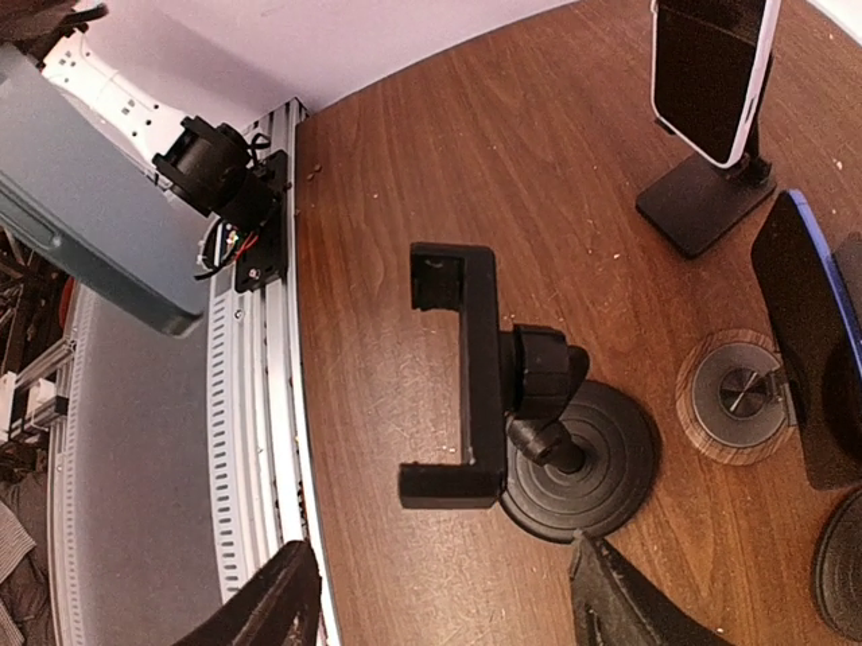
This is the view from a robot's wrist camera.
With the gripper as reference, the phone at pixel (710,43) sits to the right.
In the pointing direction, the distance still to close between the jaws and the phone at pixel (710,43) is 6.5 inches.
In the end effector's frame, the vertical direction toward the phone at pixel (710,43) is up.
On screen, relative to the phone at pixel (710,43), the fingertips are lower.
